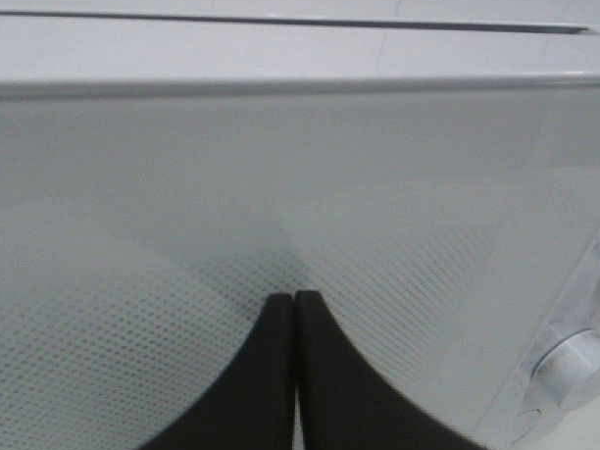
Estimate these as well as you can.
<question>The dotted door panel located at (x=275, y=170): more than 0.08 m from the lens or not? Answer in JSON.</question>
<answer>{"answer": true}</answer>
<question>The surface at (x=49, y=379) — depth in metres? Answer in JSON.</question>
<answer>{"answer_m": 0.115}</answer>
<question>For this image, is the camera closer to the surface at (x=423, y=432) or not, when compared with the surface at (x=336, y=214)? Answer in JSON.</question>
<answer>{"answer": true}</answer>
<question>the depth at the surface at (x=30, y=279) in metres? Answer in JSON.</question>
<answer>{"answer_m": 0.100}</answer>
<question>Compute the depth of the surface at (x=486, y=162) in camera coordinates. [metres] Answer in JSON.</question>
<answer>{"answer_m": 0.130}</answer>
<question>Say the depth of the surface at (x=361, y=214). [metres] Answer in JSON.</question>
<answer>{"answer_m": 0.124}</answer>
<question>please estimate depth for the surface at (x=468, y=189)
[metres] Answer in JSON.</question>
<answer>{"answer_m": 0.133}</answer>
